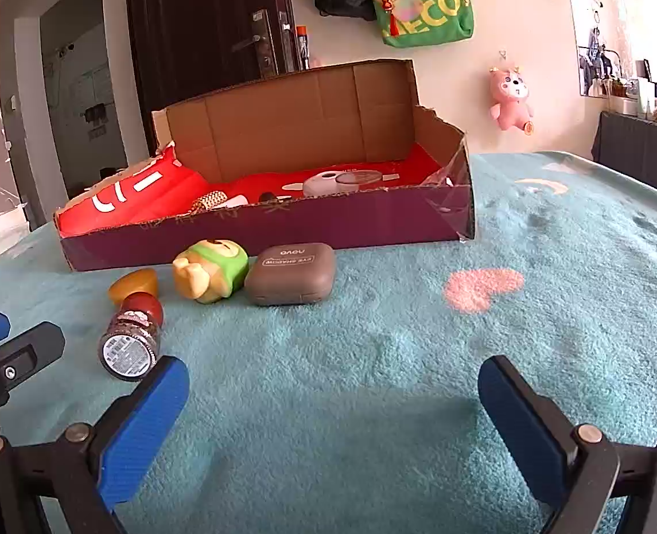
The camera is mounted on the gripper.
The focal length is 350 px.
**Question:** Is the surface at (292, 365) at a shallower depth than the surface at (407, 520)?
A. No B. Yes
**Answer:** A

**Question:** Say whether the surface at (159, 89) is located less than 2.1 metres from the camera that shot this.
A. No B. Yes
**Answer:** B

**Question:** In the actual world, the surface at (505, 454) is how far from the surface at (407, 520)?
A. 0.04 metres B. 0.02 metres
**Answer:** A

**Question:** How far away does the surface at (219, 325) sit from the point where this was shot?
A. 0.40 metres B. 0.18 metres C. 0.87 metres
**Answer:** B

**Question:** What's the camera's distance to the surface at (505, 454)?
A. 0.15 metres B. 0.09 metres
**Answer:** B

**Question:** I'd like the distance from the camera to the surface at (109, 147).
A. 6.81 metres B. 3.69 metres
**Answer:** B

